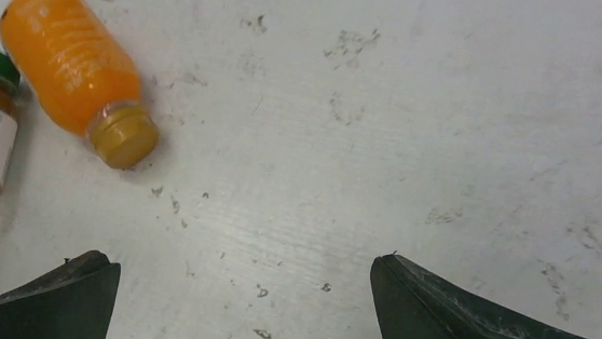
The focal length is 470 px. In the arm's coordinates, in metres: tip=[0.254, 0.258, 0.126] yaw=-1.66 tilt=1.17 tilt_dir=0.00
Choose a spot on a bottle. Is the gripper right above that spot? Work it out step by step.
Bottle: pixel (72, 62)
Spot straight below the gripper: (292, 297)
Gap right in the image ≈ -0.119 m
Gap up in the image ≈ 0.135 m
Image right, in the arm's axes = (cos(yaw), sin(yaw)) = (cos(-1.66), sin(-1.66)) = (-0.089, -0.996)
Image up, in the arm's axes = (-sin(yaw), cos(yaw)) = (0.996, -0.089)
Move = gap right × image right + gap up × image up = -0.119 × (-0.089, -0.996) + 0.135 × (0.996, -0.089) = (0.145, 0.107) m
Goal = tip + move = (0.254, 0.258) + (0.145, 0.107) = (0.399, 0.365) m
Distance to move = √(0.145² + 0.107²) = 0.180 m
Lined up (within 0.02 m)? 0.180 ≥ 0.02, so no
